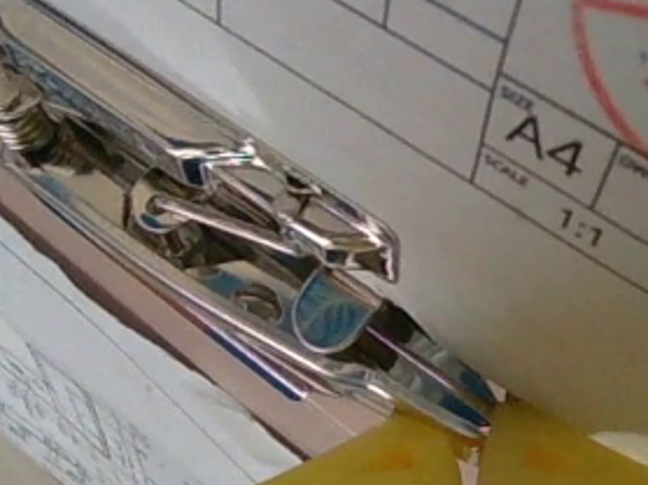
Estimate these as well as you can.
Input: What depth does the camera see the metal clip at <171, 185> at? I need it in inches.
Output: Around 4.7 in.
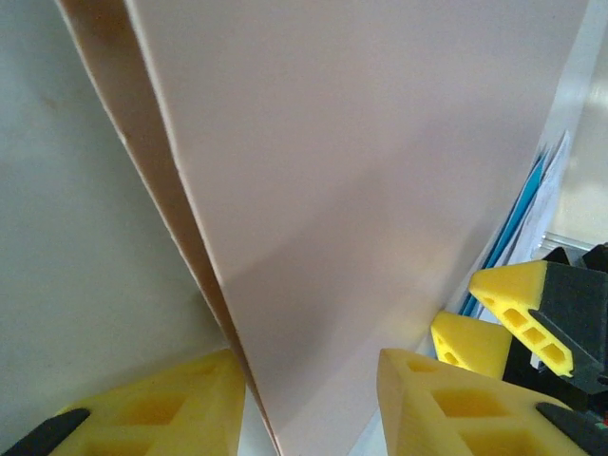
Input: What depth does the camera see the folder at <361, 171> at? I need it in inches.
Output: Around 4.8 in.
